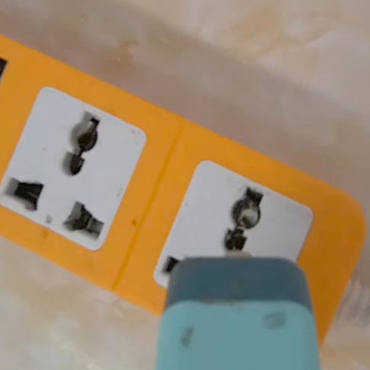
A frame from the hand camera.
what is distance between point (163, 6) and point (194, 363)
[mm] Answer: About 125 mm, straight-line.
distance camera point (369, 222)
[mm] Answer: Roughly 156 mm.
What's farther from the viewpoint: point (67, 193) or point (194, 363)? Answer: That would be point (67, 193).
Can you measure point (67, 193) to point (342, 358) in mm? Answer: Around 95 mm, point to point.
